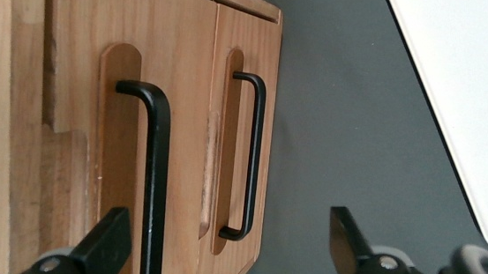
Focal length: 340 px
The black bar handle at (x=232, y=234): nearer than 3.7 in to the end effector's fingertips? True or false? False
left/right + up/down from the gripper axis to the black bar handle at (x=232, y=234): 0.3 in to the left / 4.3 in down
